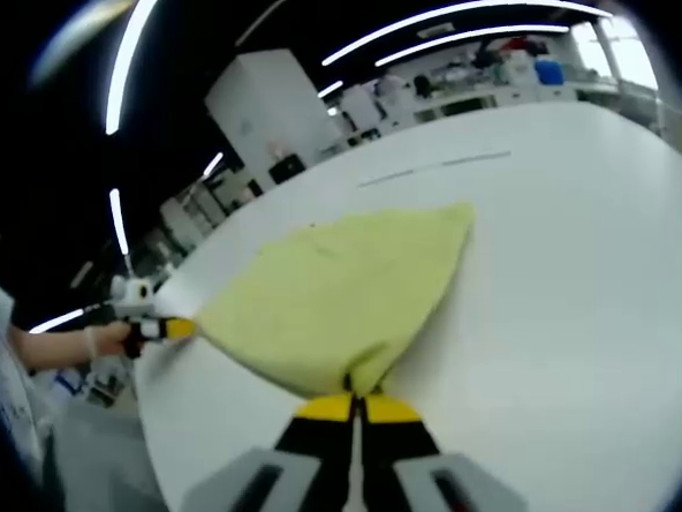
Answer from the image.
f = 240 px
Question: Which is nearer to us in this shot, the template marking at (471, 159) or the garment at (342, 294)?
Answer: the garment

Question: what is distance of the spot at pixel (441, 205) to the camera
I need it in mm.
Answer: approximately 253 millimeters

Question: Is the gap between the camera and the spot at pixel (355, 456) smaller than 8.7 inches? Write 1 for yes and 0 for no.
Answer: 1

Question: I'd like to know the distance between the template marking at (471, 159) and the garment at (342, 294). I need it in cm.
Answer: approximately 31.2 centimeters

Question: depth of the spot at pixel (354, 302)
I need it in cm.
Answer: approximately 17.2 centimeters

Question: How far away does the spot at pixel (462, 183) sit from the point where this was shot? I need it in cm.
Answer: approximately 27.2 centimeters

